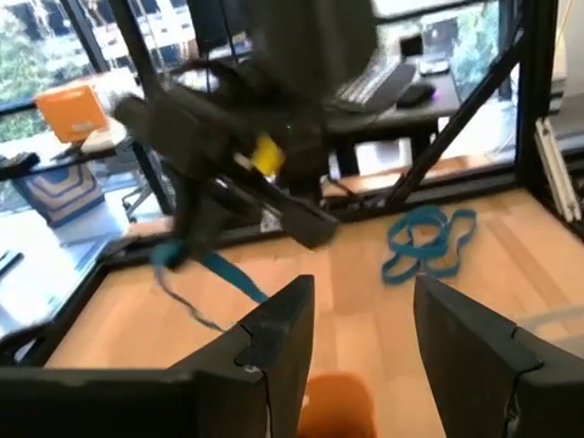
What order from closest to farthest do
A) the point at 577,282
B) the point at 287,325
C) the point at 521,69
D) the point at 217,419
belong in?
the point at 217,419
the point at 287,325
the point at 577,282
the point at 521,69

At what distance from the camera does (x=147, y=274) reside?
661 mm

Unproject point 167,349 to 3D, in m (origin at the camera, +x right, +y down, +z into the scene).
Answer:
(-0.152, 0.161, 0.499)

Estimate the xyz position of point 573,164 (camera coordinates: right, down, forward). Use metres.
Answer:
(0.447, -0.086, 0.580)

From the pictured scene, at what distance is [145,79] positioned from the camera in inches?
40.06

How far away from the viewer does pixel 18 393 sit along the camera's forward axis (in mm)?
37

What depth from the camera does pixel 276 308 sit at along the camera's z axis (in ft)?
0.269

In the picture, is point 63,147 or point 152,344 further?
point 63,147

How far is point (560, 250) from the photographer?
461mm

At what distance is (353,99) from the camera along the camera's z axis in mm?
942

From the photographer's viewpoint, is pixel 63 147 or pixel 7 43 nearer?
pixel 63 147

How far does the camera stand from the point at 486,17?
3.048 metres

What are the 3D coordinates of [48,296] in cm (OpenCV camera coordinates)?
(-140.4, 44.9, 241.4)

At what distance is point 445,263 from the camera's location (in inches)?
19.55

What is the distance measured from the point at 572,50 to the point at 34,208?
4.297 m

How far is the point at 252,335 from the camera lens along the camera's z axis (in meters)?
0.070

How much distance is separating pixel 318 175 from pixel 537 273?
0.342m

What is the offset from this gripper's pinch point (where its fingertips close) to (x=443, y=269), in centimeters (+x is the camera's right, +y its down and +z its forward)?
(17.2, 4.4, 37.7)

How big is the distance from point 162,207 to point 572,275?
7.574ft

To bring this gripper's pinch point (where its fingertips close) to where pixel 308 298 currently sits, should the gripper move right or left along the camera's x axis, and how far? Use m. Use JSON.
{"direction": "left", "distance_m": 0.017}

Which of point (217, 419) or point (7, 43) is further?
point (7, 43)

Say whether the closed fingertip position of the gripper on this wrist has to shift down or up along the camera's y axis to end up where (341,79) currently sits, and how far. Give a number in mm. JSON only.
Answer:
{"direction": "up", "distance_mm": 90}

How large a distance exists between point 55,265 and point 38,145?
0.910 metres

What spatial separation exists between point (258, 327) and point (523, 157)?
62.7 cm

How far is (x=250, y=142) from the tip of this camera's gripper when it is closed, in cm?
14.4

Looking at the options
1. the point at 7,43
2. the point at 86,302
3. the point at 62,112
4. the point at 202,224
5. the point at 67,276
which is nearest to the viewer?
the point at 202,224

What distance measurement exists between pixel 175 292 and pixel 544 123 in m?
0.592
